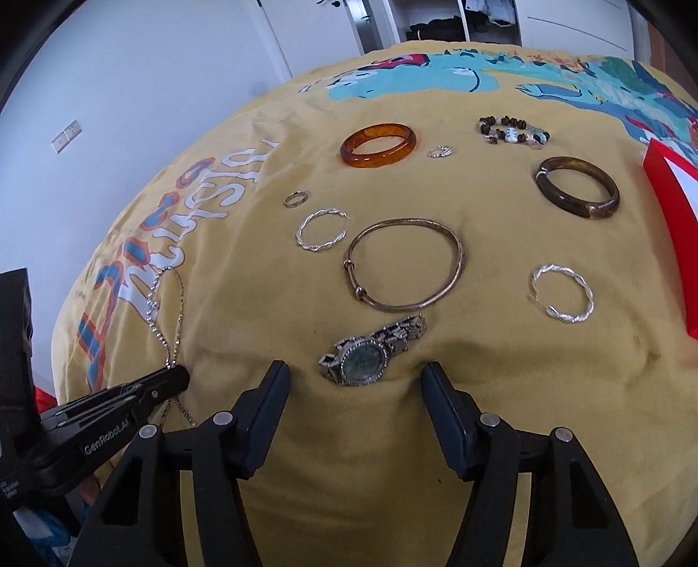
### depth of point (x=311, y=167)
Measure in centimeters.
24.3 cm

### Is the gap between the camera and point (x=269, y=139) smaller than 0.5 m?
yes

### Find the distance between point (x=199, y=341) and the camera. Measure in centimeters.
14.8 cm

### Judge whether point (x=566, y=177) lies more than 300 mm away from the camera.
no

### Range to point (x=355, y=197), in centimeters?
19.6 cm

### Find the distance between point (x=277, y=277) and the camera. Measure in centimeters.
16.5 cm

